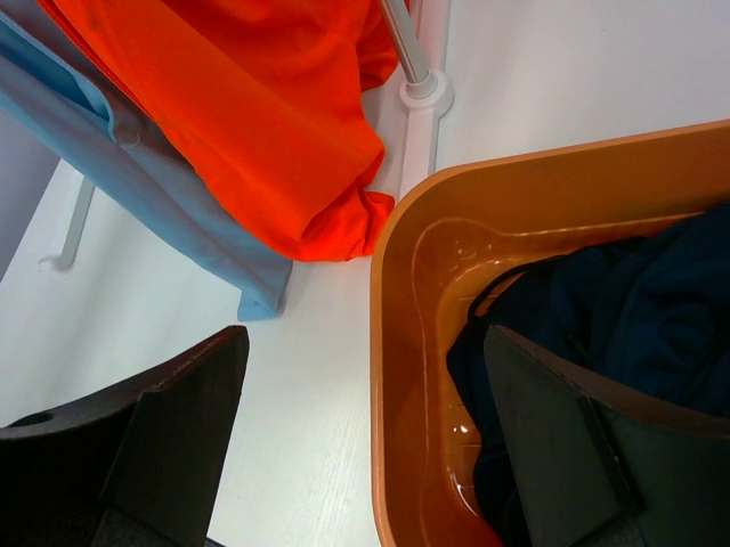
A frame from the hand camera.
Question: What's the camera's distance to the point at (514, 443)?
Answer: Somewhere near 12.3 cm.

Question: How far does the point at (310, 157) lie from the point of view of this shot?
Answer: The camera is 37.2 cm from the point at (310, 157).

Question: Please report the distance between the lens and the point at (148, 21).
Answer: 23.6 cm from the camera.

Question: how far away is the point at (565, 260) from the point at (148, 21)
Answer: Around 32.0 cm.

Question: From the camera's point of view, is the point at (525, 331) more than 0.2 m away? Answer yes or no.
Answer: Yes.

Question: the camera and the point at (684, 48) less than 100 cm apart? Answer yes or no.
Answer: Yes.

